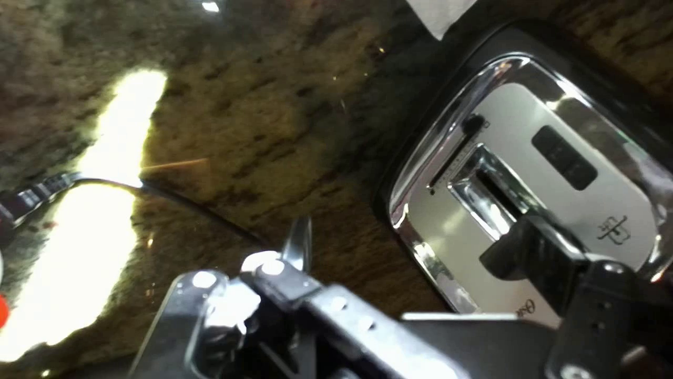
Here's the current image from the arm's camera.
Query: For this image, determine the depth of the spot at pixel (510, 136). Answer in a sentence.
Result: From where the picture was taken, the spot at pixel (510, 136) is about 0.206 m away.
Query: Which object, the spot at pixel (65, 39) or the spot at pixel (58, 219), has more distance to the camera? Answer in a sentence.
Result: When the spot at pixel (65, 39) and the spot at pixel (58, 219) are compared by camera distance, the farther is the spot at pixel (58, 219).
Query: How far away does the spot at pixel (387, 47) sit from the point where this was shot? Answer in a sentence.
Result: The camera is separated from the spot at pixel (387, 47) by 0.236 m.
